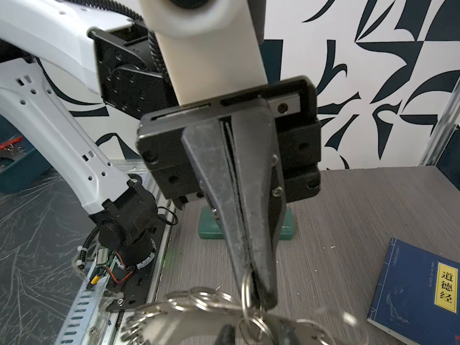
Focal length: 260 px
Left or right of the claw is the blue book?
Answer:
right
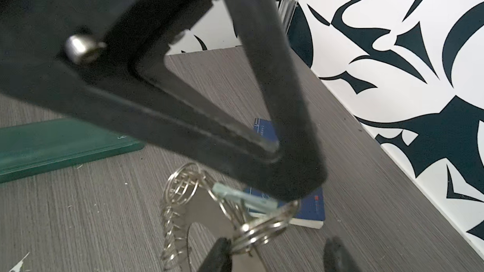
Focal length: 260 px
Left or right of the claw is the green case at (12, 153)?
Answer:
left
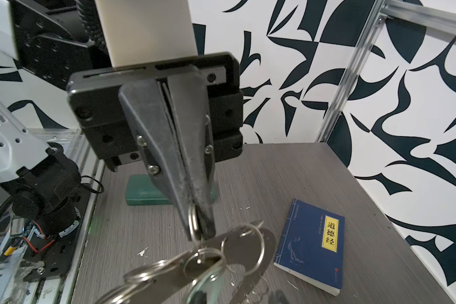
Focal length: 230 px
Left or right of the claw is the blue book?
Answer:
right
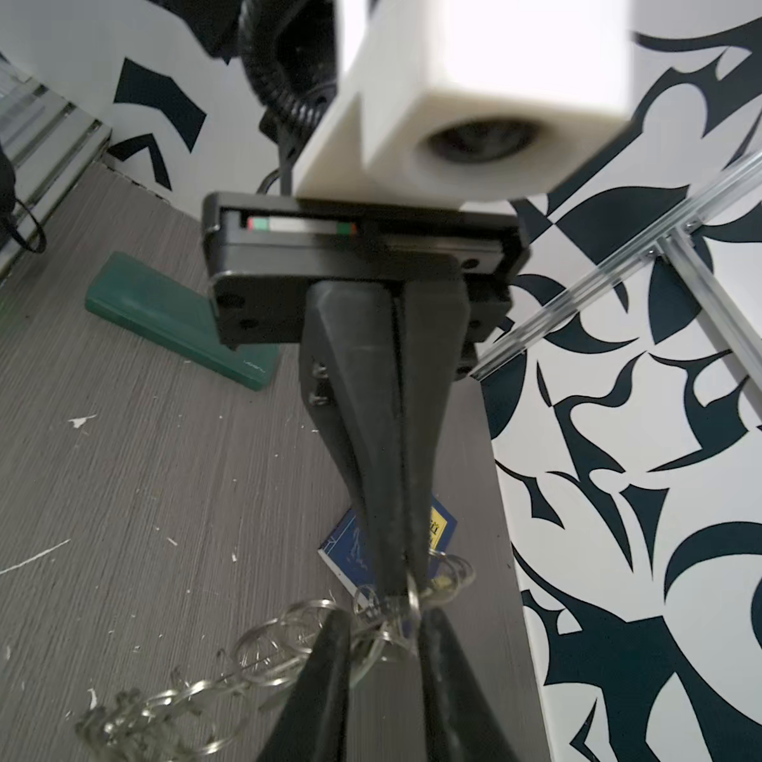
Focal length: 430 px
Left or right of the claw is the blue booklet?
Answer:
left
